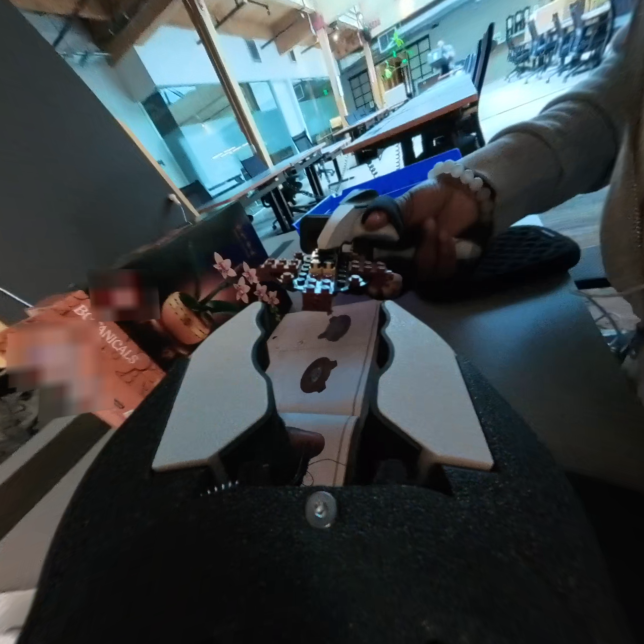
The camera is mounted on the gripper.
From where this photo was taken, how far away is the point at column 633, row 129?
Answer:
approx. 16.3 cm
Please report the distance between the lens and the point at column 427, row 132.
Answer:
approx. 167.8 cm
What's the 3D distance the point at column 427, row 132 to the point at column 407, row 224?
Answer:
approx. 190.0 cm
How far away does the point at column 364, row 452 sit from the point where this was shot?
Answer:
approx. 22.5 cm
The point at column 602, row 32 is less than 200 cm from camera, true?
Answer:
nope
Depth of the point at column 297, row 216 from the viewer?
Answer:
approx. 414.1 cm
